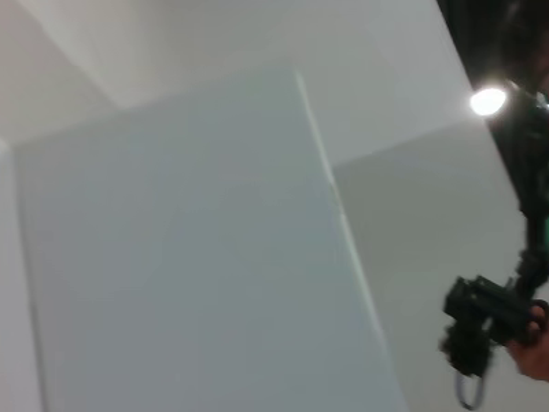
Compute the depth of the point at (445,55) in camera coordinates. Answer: Around 232.8 centimetres.
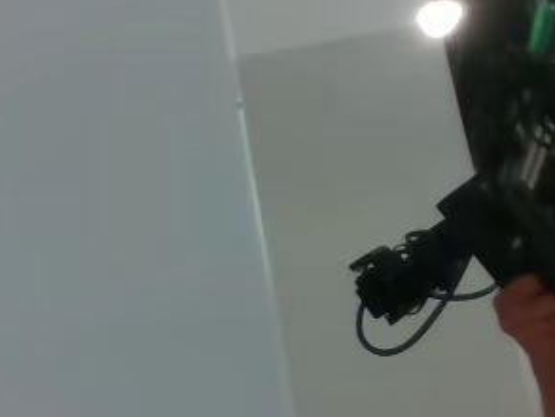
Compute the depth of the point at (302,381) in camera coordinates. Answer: Around 197.5 centimetres.
